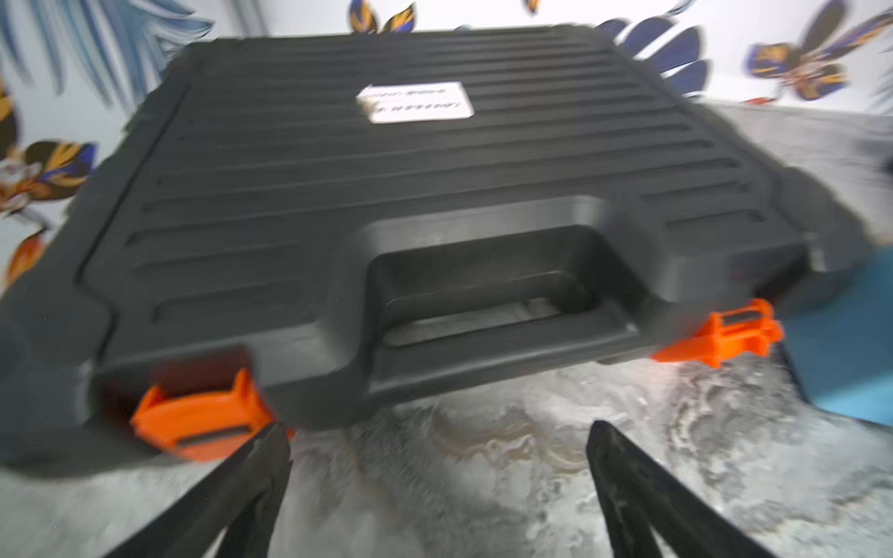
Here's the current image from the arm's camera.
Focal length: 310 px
forward gap from the gripper tips along the gripper's axis to the black tool case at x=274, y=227	5.5 cm
jaw alignment to the black tool case	left: 6.6 cm / up: 4.4 cm
